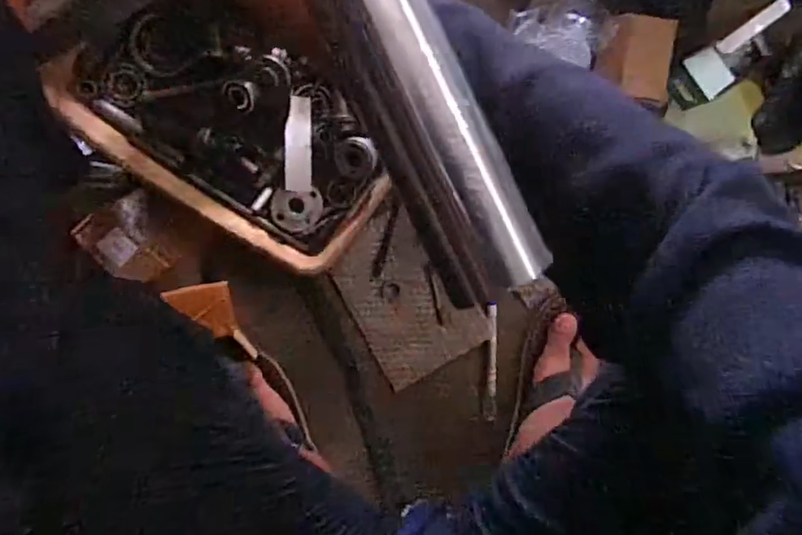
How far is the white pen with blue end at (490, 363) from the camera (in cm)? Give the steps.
Edge pixels: (492, 304), (488, 422)
Real size ≈ 13.7 cm
Size in pixels = √((492 − 488)² + (422 − 304)²) = 118 px
Focal length ≈ 560 px
Distance = focal length × real size / size in pixels = 560 × 13.7 / 118 = 65.0 cm
